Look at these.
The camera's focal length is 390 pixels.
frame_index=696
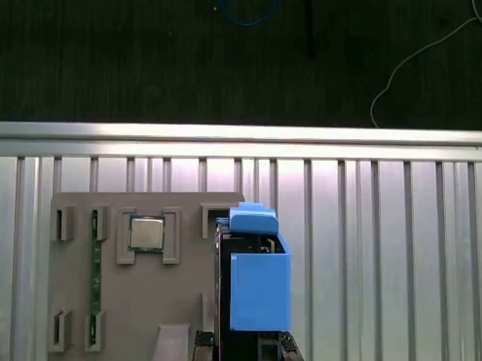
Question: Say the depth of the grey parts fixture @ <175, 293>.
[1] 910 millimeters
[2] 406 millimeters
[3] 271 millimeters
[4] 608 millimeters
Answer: [2] 406 millimeters

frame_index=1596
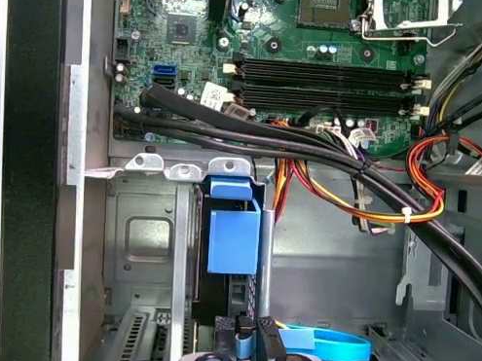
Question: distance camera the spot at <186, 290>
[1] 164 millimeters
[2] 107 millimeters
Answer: [1] 164 millimeters

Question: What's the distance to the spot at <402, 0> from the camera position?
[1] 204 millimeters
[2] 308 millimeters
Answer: [2] 308 millimeters

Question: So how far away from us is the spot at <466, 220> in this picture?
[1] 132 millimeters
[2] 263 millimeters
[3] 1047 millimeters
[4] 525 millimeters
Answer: [2] 263 millimeters

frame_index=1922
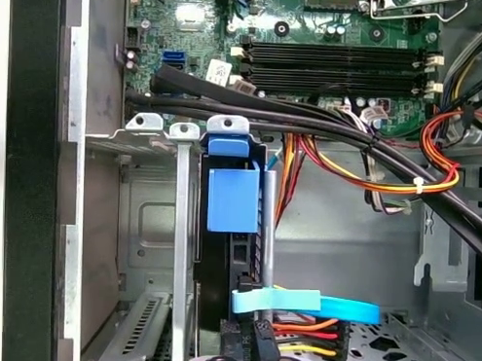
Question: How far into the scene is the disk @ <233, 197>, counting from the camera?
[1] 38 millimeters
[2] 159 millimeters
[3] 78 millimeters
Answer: [2] 159 millimeters

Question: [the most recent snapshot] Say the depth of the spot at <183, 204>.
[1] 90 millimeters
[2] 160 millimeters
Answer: [2] 160 millimeters

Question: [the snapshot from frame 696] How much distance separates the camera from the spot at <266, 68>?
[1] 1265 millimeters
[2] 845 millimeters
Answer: [1] 1265 millimeters

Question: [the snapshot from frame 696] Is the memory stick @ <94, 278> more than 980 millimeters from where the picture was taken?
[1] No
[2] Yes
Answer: [1] No

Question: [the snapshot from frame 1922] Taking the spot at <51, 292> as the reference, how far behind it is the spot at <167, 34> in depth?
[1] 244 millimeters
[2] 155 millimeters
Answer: [2] 155 millimeters

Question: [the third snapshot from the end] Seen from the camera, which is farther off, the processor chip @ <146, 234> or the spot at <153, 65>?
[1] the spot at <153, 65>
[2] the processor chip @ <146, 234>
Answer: [1] the spot at <153, 65>

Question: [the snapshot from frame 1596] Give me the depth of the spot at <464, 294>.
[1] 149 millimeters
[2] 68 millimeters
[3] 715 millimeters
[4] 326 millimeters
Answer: [4] 326 millimeters

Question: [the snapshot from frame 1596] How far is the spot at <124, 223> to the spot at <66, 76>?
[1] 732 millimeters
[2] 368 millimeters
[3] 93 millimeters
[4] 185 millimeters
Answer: [4] 185 millimeters

